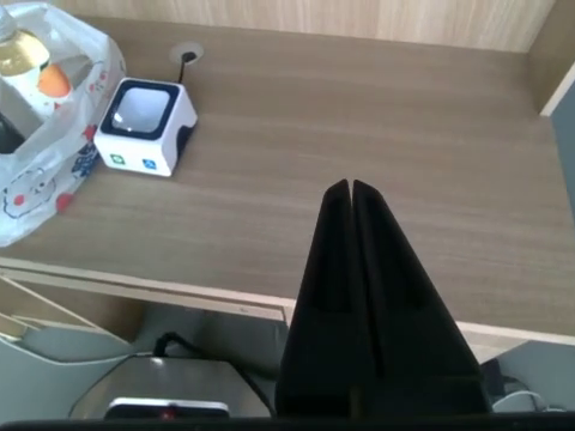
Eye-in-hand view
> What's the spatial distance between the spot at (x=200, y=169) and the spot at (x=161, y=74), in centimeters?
About 20.7 cm.
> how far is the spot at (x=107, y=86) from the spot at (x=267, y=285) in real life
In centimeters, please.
About 36.3 cm.
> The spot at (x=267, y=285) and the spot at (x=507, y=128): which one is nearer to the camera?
The spot at (x=267, y=285).
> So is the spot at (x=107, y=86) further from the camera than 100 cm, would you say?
No.
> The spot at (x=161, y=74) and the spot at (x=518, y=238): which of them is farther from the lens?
The spot at (x=161, y=74).
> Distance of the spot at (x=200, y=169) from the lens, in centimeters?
About 53.6 cm.
